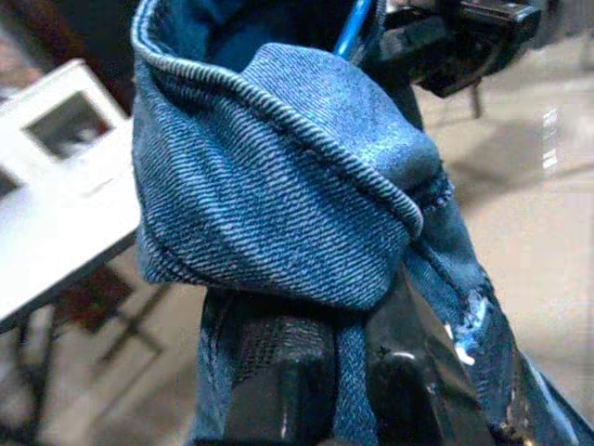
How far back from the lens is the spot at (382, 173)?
2.6 inches
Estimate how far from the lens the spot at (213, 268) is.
2.4 inches
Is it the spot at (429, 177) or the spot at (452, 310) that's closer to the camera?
the spot at (429, 177)
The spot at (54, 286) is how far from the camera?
19.9 inches
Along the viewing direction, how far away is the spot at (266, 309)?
2.5 inches
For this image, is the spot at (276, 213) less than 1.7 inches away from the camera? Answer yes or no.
no
